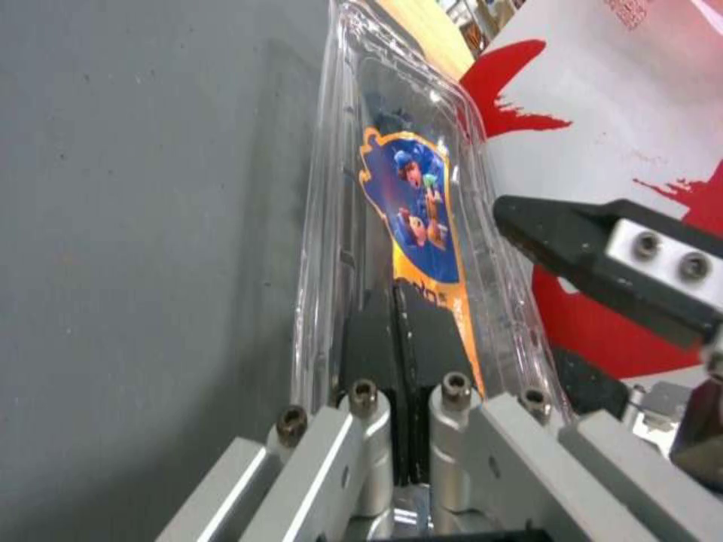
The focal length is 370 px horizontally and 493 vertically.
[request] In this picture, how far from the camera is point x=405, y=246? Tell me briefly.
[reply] Close to 16.3 cm.
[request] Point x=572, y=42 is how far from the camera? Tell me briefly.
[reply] 29.1 cm from the camera.
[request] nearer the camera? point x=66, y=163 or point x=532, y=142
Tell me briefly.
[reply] point x=66, y=163
